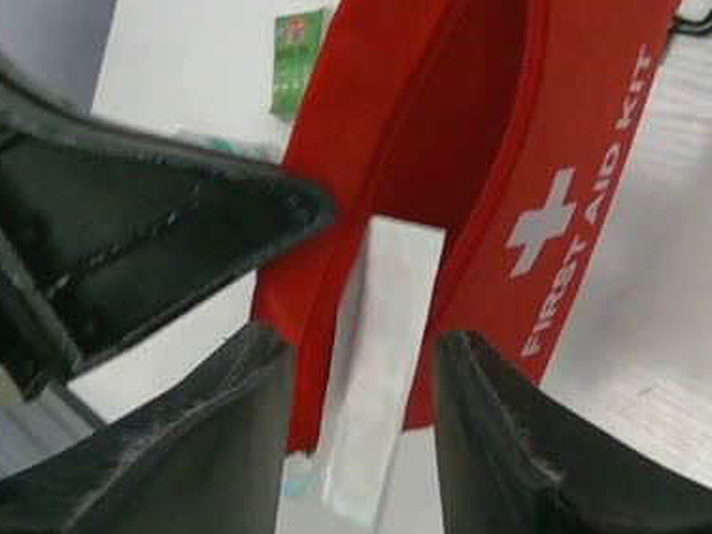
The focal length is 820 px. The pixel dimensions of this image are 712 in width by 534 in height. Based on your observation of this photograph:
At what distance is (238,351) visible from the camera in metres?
0.12

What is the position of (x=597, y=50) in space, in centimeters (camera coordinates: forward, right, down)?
(22.2, 6.7, -6.0)

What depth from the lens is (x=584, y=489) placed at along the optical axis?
0.235 ft

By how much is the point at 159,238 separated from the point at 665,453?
0.751 ft

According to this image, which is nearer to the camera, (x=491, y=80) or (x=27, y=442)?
(x=491, y=80)

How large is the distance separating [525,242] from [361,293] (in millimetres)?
51

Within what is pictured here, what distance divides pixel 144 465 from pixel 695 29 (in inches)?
12.29

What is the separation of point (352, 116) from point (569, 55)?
61 millimetres

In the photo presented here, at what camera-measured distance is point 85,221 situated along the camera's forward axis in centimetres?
21.4

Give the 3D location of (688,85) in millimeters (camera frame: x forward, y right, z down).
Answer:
(328, 137, -74)

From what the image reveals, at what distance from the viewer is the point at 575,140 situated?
0.756 feet

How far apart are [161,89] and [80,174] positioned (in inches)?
14.24

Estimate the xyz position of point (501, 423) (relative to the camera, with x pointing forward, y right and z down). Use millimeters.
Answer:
(94, 17, 18)

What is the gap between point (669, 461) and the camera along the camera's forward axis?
1.091ft

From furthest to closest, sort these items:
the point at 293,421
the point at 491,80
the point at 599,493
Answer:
1. the point at 293,421
2. the point at 491,80
3. the point at 599,493

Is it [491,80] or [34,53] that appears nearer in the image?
[491,80]

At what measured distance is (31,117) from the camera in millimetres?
205

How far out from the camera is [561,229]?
9.73 inches

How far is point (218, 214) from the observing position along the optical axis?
0.22 metres

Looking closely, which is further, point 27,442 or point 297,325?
point 27,442

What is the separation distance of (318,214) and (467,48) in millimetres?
60

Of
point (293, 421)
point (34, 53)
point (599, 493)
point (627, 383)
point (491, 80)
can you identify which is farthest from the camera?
point (34, 53)

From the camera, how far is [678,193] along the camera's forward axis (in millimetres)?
330
